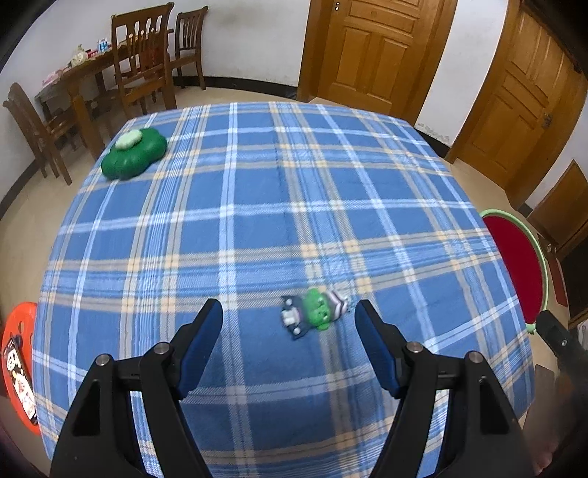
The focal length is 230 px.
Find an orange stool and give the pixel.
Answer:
[24, 319]

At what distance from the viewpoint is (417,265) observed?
18.7cm

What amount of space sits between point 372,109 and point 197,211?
1.972 meters

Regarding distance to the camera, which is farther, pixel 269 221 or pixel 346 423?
pixel 269 221

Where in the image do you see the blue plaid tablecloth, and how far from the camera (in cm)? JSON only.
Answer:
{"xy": [257, 206], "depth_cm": 20.6}

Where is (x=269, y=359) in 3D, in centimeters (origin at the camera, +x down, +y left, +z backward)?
(7.7, 1.5, -13.6)

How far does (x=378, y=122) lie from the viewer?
1.151ft

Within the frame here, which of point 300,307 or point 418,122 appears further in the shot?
point 418,122

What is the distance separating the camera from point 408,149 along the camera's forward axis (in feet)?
1.016

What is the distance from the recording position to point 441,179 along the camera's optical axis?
10.84 inches

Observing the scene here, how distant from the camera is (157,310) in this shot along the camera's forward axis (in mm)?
144

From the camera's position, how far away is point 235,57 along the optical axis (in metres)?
1.465

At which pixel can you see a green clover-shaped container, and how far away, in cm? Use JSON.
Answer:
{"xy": [134, 153], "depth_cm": 20.7}

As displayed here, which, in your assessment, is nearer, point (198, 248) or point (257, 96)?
point (198, 248)

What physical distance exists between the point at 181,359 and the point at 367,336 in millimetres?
80

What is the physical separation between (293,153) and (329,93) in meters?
1.897

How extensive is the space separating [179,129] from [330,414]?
0.380 metres

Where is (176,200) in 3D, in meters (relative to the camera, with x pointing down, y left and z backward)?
(-0.043, 0.115, -0.202)

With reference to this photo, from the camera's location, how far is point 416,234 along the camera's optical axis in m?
0.207

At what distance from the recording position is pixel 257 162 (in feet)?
0.797
